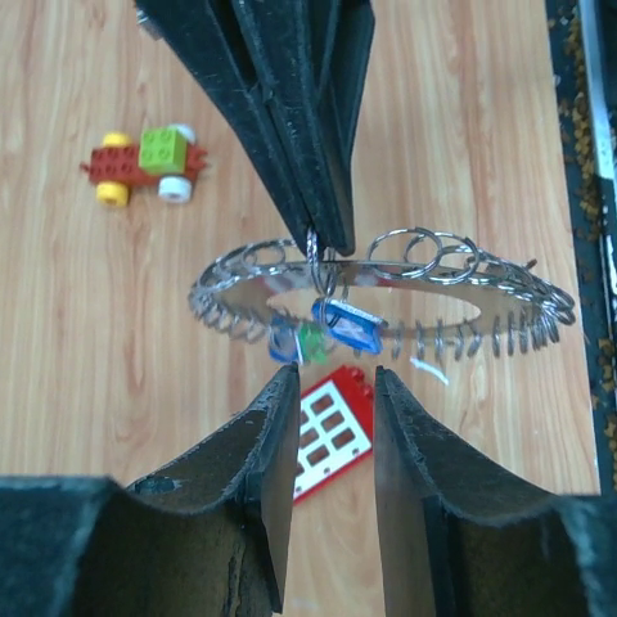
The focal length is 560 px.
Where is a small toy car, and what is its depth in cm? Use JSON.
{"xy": [160, 161], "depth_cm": 45.6}
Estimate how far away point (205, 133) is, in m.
0.505
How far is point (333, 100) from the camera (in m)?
0.145
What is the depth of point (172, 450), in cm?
45.6
